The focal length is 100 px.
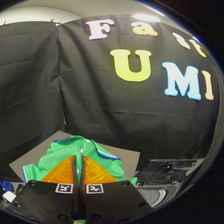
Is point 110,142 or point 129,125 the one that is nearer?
point 129,125

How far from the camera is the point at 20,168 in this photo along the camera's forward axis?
0.176 meters

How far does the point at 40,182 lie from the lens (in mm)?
45

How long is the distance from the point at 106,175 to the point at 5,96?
0.801 meters

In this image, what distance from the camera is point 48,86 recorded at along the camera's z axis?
0.695 meters

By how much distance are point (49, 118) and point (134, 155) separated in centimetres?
75.6

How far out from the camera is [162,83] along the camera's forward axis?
2.297 ft

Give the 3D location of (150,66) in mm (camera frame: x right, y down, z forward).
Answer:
(334, -399, 687)

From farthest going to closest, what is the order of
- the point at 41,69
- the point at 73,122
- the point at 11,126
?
the point at 73,122
the point at 41,69
the point at 11,126

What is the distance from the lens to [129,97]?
800 millimetres

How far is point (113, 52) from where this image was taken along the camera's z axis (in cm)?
70.1

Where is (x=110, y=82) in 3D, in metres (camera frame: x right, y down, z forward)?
(-0.006, -0.269, 0.792)

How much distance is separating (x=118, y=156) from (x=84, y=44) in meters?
0.940

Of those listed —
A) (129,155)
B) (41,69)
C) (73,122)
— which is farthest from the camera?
(73,122)

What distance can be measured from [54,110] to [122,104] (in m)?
0.587

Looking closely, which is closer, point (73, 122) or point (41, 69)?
point (41, 69)

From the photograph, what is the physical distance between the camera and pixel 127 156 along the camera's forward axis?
0.316m

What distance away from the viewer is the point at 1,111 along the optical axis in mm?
381

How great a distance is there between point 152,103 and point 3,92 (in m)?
1.116

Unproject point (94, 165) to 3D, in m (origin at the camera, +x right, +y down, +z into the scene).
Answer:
(-0.015, 0.070, 0.101)

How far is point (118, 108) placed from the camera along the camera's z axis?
84.6cm

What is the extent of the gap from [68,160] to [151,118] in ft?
2.589
